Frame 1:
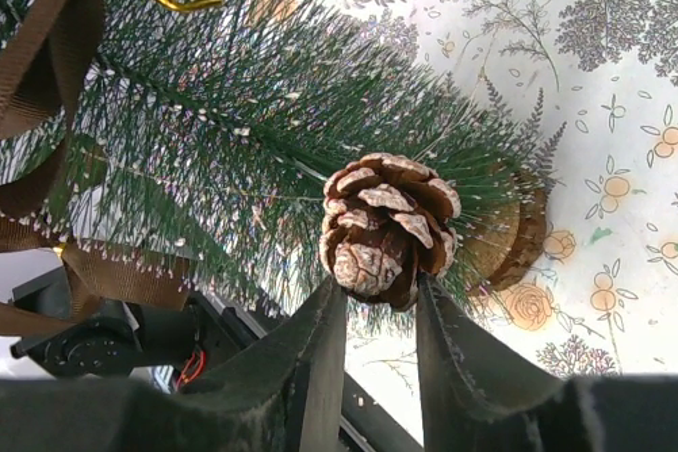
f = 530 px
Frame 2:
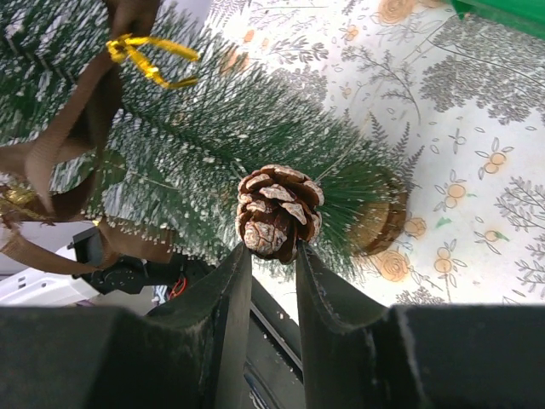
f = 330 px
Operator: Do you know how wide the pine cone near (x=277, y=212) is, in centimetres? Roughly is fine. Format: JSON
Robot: {"answer_cm": 3}
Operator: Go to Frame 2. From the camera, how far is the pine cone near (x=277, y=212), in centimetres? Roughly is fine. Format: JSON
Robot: {"answer_cm": 13}
